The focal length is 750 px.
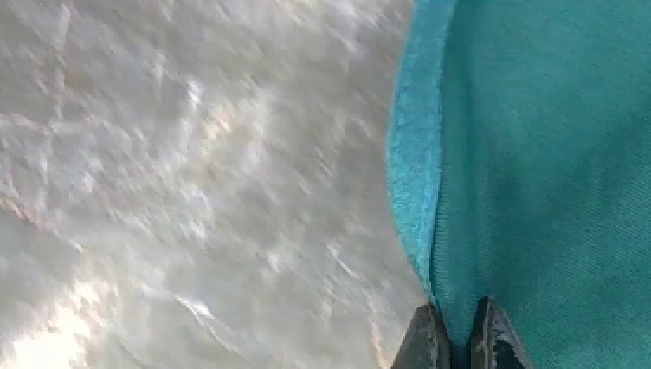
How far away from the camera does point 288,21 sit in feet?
0.465

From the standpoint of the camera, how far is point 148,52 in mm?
150

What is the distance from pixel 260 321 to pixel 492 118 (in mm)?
65

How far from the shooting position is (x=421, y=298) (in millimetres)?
151

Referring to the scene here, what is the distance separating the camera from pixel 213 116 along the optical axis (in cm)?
15.1

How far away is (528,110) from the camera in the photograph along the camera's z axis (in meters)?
0.134

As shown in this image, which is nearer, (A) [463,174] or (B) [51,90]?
(A) [463,174]

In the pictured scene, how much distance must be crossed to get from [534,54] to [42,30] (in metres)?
0.092

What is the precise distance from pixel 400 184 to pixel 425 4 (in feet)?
0.106

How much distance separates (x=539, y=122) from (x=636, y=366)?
2.12 inches

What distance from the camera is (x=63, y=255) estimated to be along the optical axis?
16.8 centimetres

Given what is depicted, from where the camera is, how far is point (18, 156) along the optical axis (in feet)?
0.537

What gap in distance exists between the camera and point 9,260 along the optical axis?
17.1 cm

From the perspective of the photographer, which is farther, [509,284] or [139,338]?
[139,338]

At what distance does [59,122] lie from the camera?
0.159 meters

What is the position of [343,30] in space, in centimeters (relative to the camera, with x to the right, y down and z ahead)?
(0.4, -2.8, 14.0)

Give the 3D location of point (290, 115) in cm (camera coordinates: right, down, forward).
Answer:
(-0.6, -1.3, 14.7)

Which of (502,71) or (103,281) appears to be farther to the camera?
(103,281)

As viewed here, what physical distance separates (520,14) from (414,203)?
0.039m

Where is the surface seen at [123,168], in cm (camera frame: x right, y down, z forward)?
(-3.8, -0.3, 15.9)
